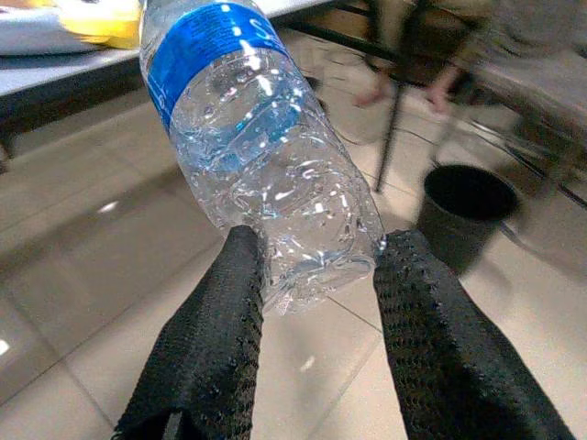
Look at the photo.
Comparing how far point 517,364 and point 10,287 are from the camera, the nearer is point 517,364.
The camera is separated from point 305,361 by 32.6 inches.
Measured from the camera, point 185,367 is 2.2 inches away.
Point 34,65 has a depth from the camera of 13.8 inches.
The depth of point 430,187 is 37.8 inches.
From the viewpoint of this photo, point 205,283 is 2.9 inches away.
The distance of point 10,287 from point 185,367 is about 45.5 inches.
